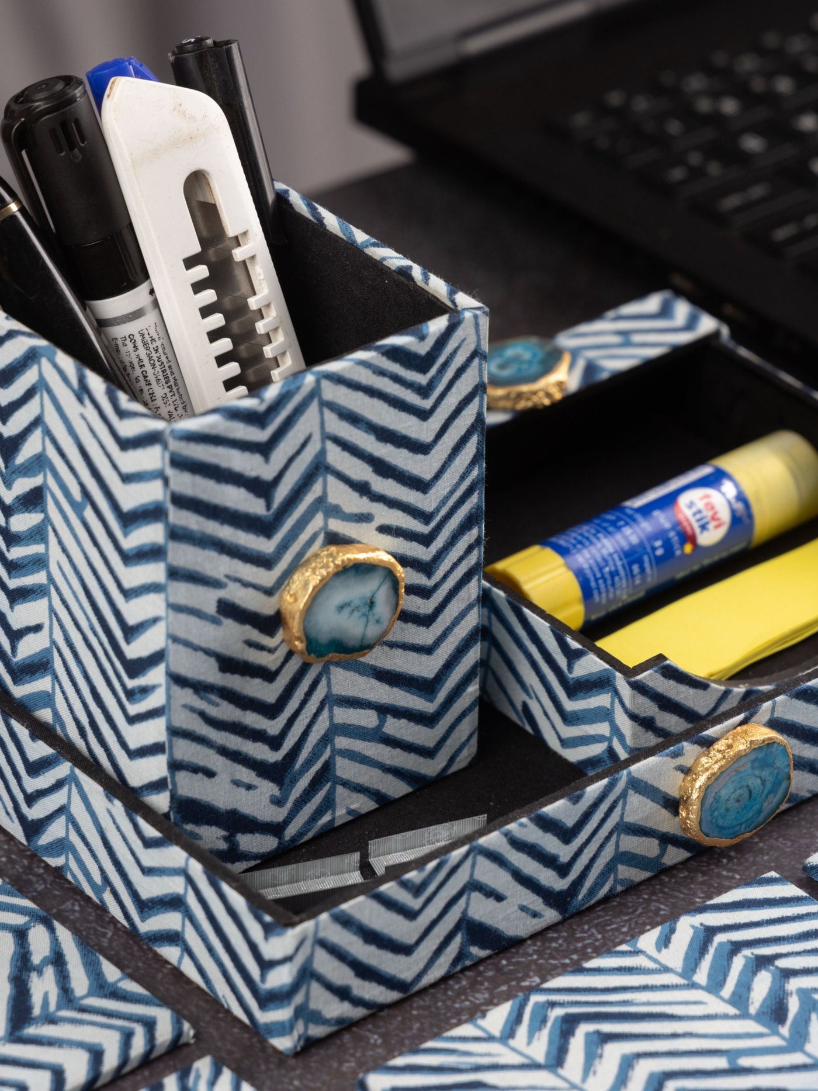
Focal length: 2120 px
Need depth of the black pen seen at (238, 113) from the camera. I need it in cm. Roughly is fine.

50 cm

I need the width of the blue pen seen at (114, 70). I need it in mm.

14 mm

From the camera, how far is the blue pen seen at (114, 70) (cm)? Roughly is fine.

48 cm

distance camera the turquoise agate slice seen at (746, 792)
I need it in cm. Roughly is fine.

50 cm

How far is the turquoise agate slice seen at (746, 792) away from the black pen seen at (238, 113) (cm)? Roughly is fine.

20 cm

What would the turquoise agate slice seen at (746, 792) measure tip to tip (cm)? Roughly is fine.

3 cm

